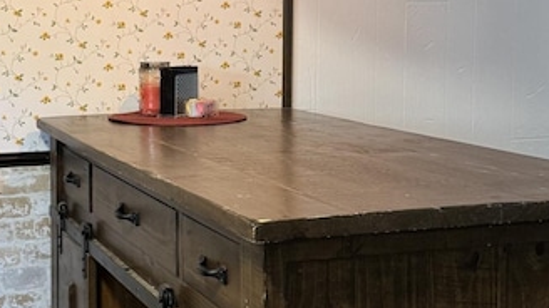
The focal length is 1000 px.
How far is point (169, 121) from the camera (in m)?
2.627
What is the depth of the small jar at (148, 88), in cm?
268.9
